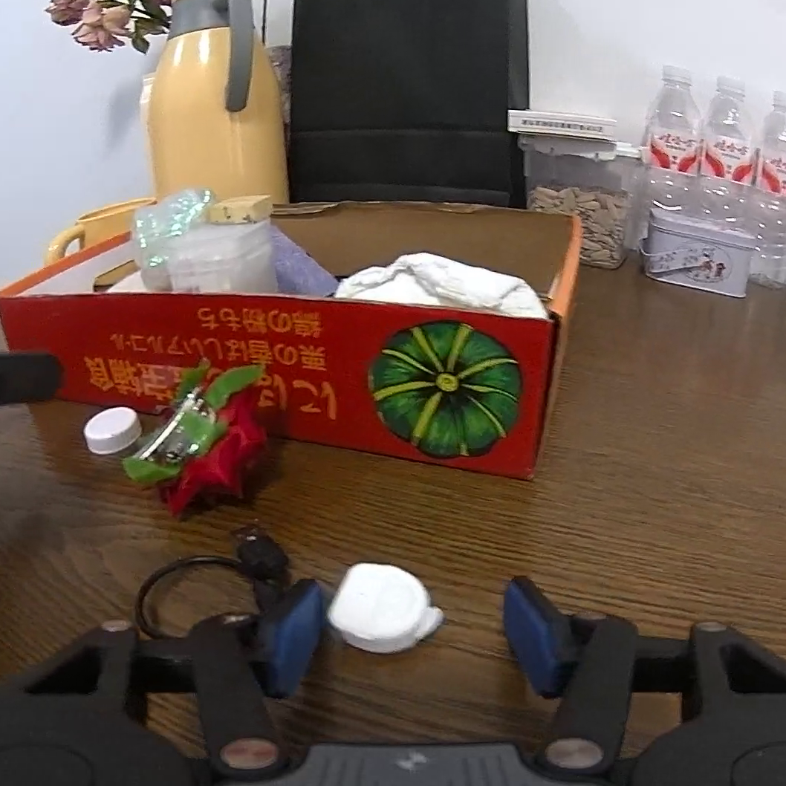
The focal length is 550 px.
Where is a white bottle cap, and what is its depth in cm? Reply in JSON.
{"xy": [113, 431], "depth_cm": 24.3}
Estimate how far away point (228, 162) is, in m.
0.447
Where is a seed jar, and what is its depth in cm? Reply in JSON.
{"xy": [577, 200], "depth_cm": 47.1}
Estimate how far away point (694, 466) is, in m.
0.234
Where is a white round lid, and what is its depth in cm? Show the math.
Location: (382, 607)
Endpoints: (336, 589), (433, 632)
Apparent size = sqrt((433 - 336)^2 + (632 - 589)^2) = 106 px
Physical size ≈ 3.2 cm
Depth = focal length * physical size / apparent size = 550 * 3.2 / 106 = 16.6 cm
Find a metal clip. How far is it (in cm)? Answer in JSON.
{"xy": [179, 437], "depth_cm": 19.7}
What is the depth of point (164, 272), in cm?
28.3
